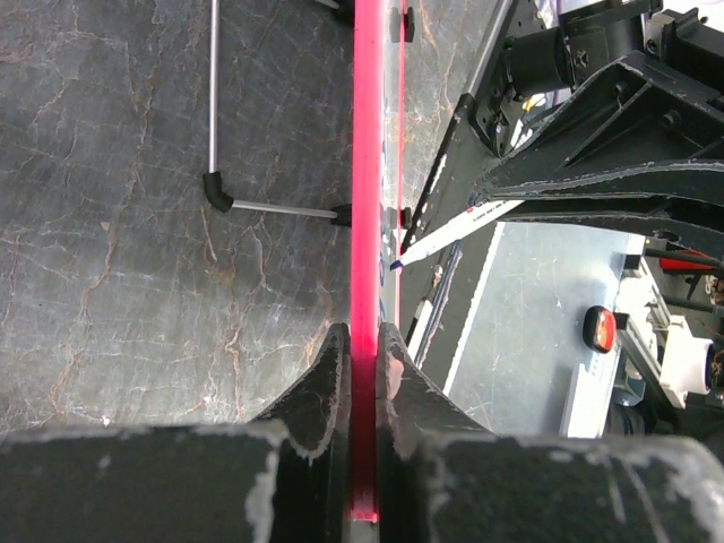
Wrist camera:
Report the depth value at the spot at pixel (708, 397). In inches, please.
about 36.7 in
Report the depth value at the spot at pixel (562, 413). In inches, please.
about 26.7 in
Report the depth value at the spot at pixel (213, 153). In inches, please.
about 11.8 in
Report the depth value at the spot at pixel (318, 188). In inches, please.
about 14.2 in
Report the depth value at the spot at pixel (666, 385). In inches, please.
about 36.9 in
